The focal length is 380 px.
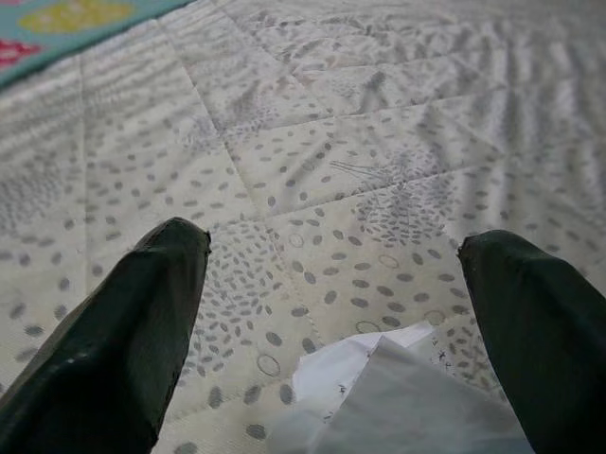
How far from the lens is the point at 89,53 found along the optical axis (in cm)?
42.4

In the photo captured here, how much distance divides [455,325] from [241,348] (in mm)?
103

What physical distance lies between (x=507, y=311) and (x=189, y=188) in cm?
21.7

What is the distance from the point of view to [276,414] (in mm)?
156

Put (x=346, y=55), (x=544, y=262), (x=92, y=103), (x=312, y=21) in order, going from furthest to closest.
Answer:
(x=312, y=21) > (x=346, y=55) > (x=92, y=103) > (x=544, y=262)

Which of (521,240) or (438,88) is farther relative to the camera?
(438,88)

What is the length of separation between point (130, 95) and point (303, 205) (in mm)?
220

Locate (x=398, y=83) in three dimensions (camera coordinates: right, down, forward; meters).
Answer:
(0.097, -0.142, 0.384)

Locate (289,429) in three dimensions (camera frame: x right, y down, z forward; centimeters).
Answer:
(-0.5, 8.1, 15.2)

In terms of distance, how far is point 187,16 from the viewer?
0.52 meters

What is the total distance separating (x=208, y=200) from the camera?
0.815ft

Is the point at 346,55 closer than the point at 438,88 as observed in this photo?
No

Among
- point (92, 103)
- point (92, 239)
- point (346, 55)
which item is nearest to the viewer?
point (92, 239)

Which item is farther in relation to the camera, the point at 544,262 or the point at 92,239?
the point at 92,239

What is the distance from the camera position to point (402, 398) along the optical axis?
16.1cm

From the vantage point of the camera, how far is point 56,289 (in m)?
0.20

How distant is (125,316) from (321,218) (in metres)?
0.18

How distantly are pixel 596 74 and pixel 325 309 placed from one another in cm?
44.0

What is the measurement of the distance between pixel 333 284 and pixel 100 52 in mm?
397

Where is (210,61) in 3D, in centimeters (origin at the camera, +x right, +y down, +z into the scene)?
(-9.8, -17.8, 41.6)

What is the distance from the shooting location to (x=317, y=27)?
0.50 meters

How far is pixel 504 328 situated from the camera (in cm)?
8.2

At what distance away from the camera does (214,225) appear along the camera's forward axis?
0.763 feet
